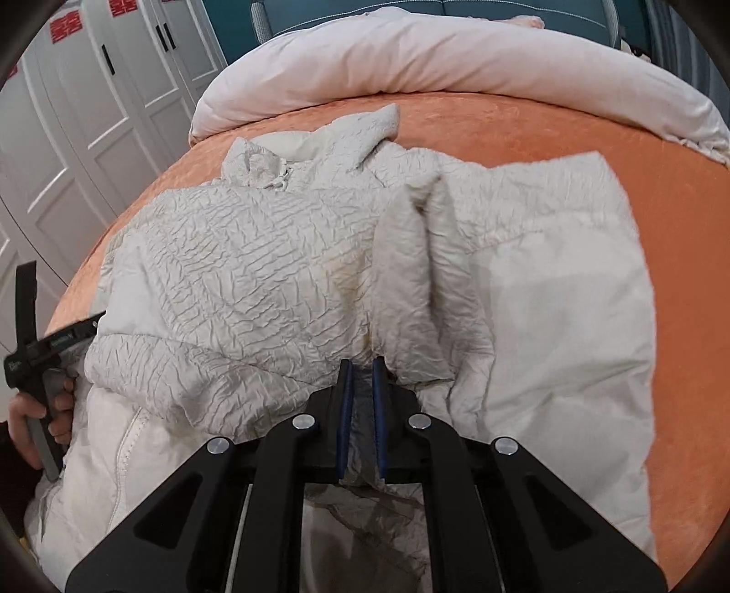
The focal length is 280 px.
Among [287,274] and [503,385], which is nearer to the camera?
[503,385]

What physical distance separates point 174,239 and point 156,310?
52 millimetres

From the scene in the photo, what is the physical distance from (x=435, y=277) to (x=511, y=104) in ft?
1.51

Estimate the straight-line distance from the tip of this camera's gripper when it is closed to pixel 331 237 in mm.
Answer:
68

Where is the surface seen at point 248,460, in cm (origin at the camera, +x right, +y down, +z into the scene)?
(-3.2, 4.6, 6.4)

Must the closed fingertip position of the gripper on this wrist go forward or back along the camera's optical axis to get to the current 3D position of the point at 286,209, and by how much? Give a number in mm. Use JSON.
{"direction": "forward", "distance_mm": 24}

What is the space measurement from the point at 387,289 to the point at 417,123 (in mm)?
327

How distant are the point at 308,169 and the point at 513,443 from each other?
24.6 cm

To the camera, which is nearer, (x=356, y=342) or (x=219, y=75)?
(x=356, y=342)

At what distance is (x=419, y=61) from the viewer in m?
0.39

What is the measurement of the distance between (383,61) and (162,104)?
4.454 ft

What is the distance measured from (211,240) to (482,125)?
342 mm

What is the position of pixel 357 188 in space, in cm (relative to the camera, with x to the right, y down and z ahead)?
(-0.4, -7.3, 18.1)

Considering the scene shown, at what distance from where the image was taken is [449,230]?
11.0cm

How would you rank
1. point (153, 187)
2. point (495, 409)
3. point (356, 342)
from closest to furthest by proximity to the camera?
point (495, 409), point (356, 342), point (153, 187)

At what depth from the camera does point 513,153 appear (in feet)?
0.78

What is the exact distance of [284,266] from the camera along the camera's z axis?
129 millimetres

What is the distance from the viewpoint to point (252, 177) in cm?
25.0

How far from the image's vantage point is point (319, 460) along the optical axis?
66 mm

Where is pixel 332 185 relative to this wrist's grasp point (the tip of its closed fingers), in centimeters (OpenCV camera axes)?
(-2.4, -11.8, 6.6)

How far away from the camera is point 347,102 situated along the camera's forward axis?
504 millimetres

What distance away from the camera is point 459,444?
0.07 metres

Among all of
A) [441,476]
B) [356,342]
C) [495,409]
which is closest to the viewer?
[441,476]

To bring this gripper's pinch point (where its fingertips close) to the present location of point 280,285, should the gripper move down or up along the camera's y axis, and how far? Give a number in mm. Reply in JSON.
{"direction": "up", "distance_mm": 41}

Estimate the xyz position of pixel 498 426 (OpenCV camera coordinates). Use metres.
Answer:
(0.051, 0.050, 0.090)

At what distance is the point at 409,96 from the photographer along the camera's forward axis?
44.5 centimetres

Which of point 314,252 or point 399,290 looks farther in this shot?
point 314,252
